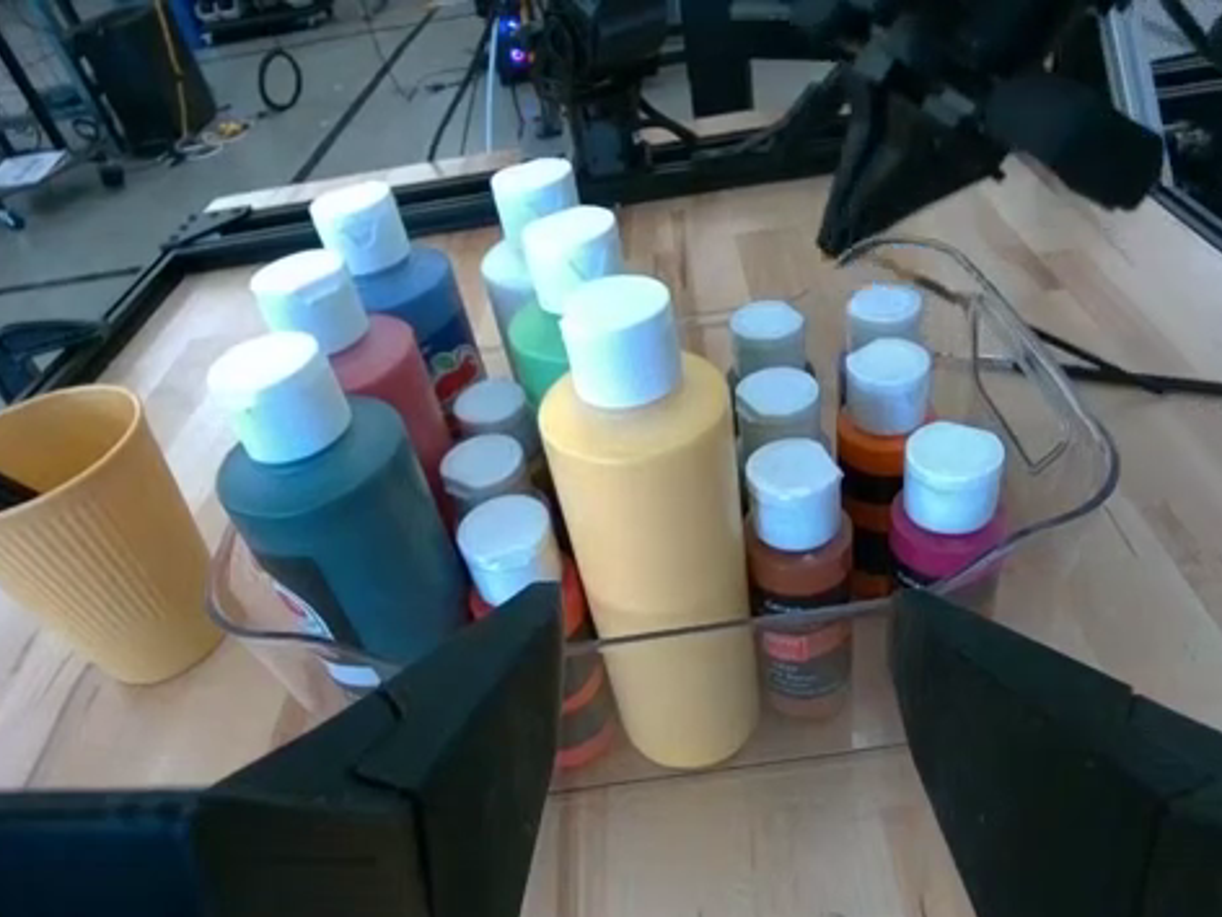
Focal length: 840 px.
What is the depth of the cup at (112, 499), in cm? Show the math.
Physical size ≈ 7.7 cm
Endpoints: (29, 607), (157, 441)
Size in the image = √((157 - 29)² + (607 - 441)²) = 210 px
Distance = focal length × physical size / size in the image = 840 × 7.7 / 210 = 30.8 cm
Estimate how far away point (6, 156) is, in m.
3.607
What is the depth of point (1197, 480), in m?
0.353
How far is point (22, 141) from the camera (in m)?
3.649
